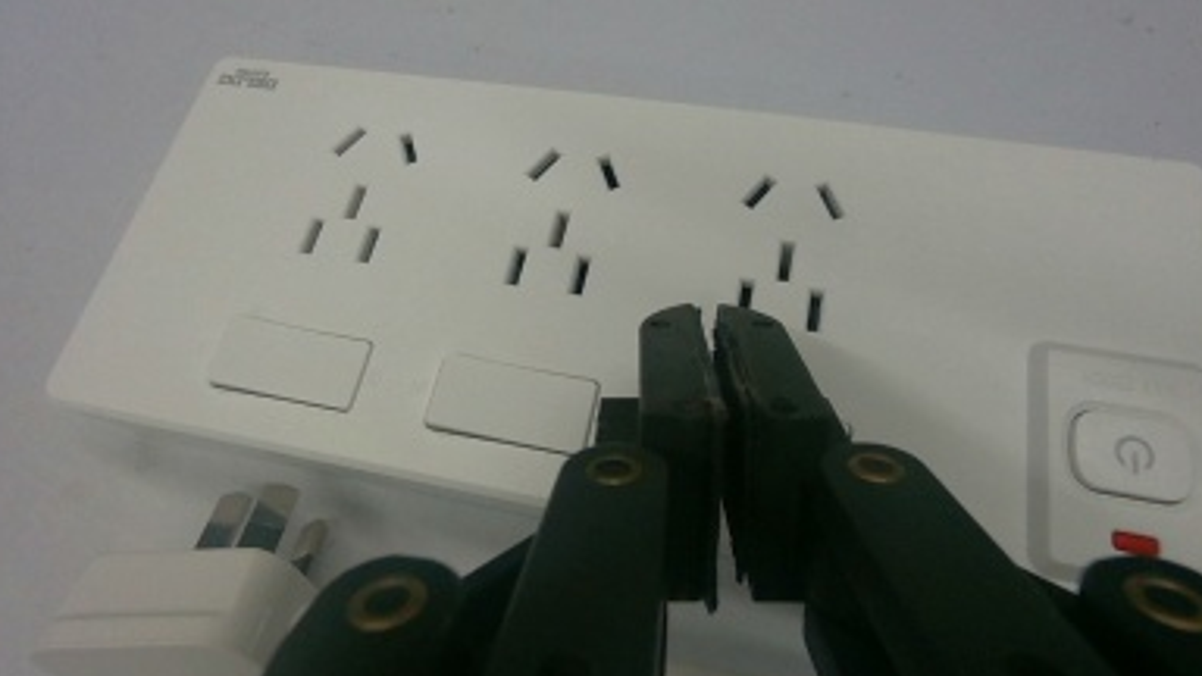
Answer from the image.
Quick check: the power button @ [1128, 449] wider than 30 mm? no
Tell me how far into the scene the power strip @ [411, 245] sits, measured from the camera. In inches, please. about 5.3 in
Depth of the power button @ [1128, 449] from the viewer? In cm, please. about 10.9 cm
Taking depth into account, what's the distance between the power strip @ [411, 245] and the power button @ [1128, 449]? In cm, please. about 13.2 cm
